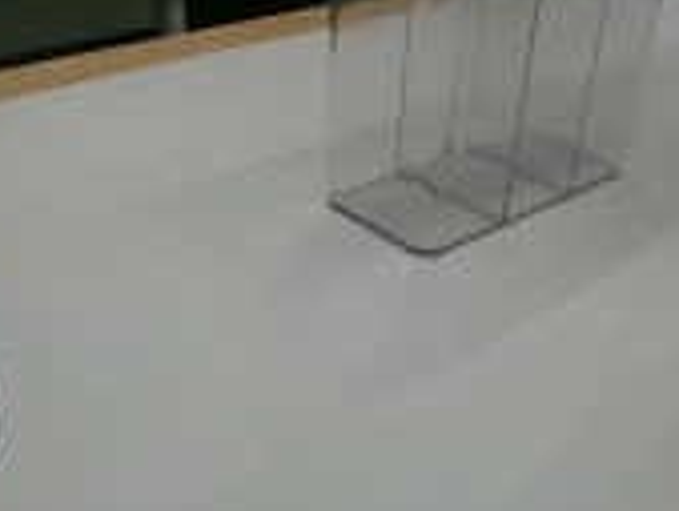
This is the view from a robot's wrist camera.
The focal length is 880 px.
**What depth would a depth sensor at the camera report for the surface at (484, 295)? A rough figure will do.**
12 inches

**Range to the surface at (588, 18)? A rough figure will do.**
13 inches

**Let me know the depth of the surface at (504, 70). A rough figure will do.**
12 inches

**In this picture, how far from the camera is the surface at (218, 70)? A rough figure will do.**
19 inches

